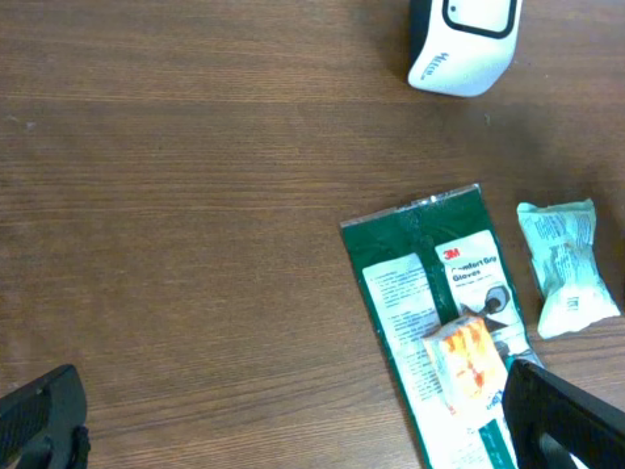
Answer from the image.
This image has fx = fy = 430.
distance from fingertips to the white packet at column 560, row 225 = 0.376 meters
